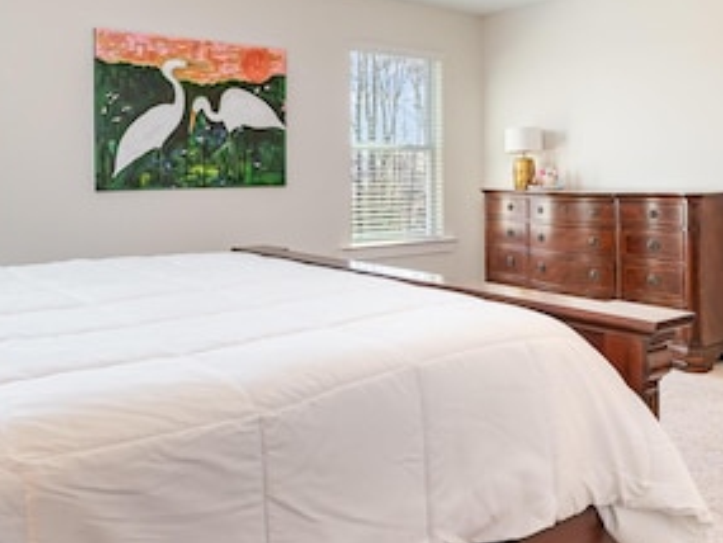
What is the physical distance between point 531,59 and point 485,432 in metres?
4.55

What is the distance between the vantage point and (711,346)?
14.6 feet

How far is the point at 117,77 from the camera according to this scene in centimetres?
415

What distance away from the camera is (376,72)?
17.6ft

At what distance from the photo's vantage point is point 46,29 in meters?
3.90

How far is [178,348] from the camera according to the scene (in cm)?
159

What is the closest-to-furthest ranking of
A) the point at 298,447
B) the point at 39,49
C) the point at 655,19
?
the point at 298,447, the point at 39,49, the point at 655,19

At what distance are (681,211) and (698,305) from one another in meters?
0.58

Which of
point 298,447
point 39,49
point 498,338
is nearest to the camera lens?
point 298,447

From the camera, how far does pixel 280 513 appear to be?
1.35 meters

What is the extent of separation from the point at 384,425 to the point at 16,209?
3.18 m

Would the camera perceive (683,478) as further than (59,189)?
No

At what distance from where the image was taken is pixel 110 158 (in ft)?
13.8

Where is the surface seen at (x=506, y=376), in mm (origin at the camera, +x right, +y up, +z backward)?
(329, -227, -1668)

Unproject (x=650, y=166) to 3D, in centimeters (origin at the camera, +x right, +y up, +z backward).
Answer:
(203, 75, -491)

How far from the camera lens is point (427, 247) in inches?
223

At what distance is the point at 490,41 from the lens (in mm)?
5840

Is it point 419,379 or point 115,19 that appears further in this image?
point 115,19

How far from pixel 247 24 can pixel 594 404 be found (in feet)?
12.0

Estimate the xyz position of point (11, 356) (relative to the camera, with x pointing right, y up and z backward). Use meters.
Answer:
(-0.73, -0.17, -1.58)

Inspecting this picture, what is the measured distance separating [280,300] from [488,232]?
12.1 feet

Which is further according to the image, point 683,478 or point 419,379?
point 683,478

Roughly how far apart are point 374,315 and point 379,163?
366cm
